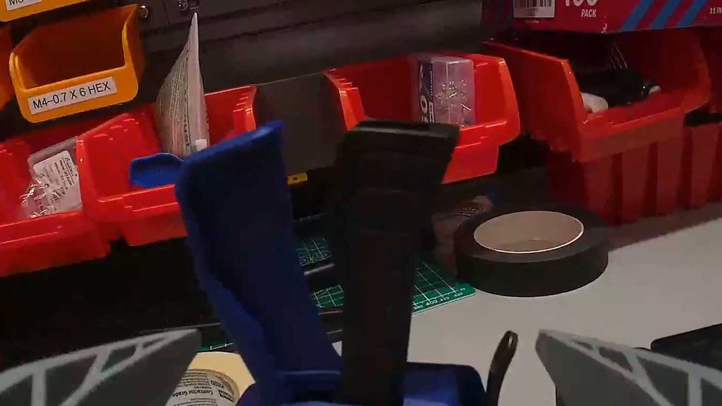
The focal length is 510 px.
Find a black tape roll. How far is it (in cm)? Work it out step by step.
Location: (543, 250)
Edge pixels: (455, 257), (607, 245)
Apparent span = √((607 − 455)² + (257 − 245)²) = 152 px
Real span ≈ 10.2 cm
Depth = focal length × real span / apparent span = 510 × 10.2 / 152 = 34.2 cm
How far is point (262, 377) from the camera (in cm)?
14.2
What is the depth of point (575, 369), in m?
0.096
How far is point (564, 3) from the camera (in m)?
0.316
